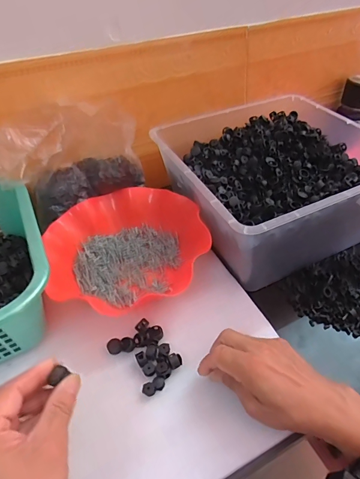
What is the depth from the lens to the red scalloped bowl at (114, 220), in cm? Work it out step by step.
Opposite edges: (43, 244), (211, 244)
Physical span parallel to the image plane ≈ 24.2 cm
Apparent span = 211 − 43 = 168 px
Focal length ≈ 360 px
Distance = focal length × physical span ÷ apparent span = 360 × 24.2 ÷ 168 = 51.9 cm
